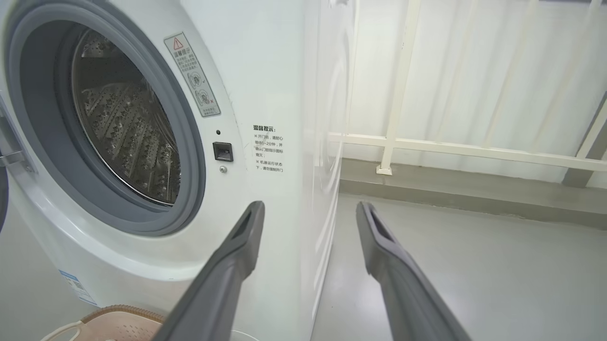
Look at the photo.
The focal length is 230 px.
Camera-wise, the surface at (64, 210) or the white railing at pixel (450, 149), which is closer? The surface at (64, 210)
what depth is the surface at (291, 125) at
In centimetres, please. 21.6 cm
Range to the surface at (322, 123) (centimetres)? 29.3 cm
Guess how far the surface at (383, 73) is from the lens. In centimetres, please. 106.5 cm
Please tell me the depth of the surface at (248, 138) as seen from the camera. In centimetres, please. 23.2 cm
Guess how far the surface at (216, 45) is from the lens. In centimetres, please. 20.0 cm
